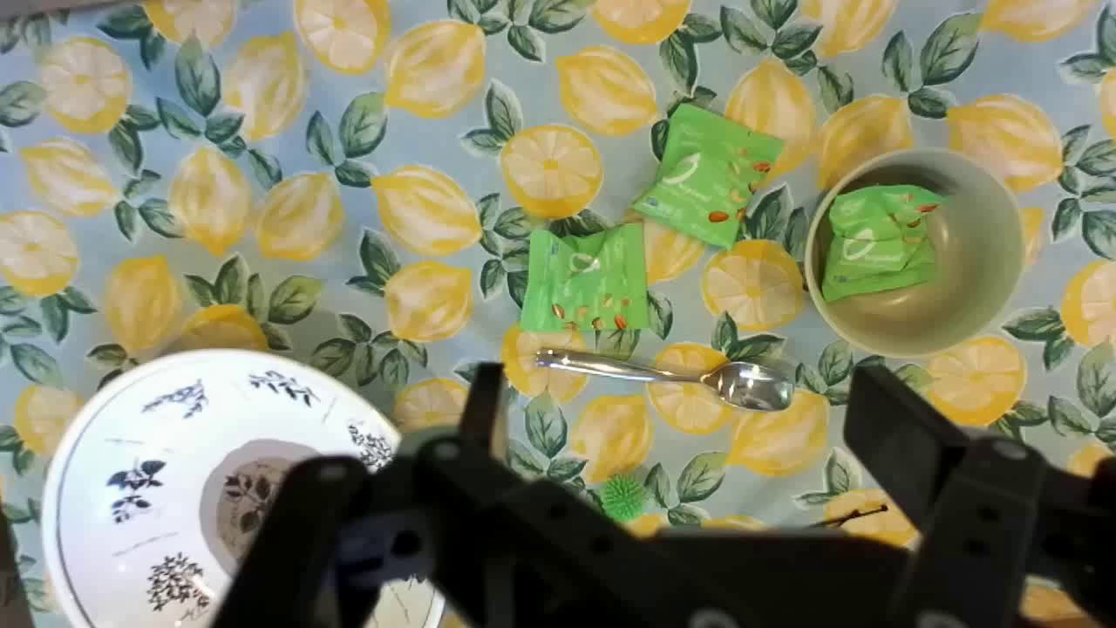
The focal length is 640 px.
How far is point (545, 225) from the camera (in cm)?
51.5
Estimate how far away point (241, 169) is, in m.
0.52
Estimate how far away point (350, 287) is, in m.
0.54
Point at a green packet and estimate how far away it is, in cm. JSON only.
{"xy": [718, 155], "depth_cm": 48.3}
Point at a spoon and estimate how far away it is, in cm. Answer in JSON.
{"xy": [750, 385], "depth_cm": 51.8}
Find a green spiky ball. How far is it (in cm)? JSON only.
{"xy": [622, 491], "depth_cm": 55.2}
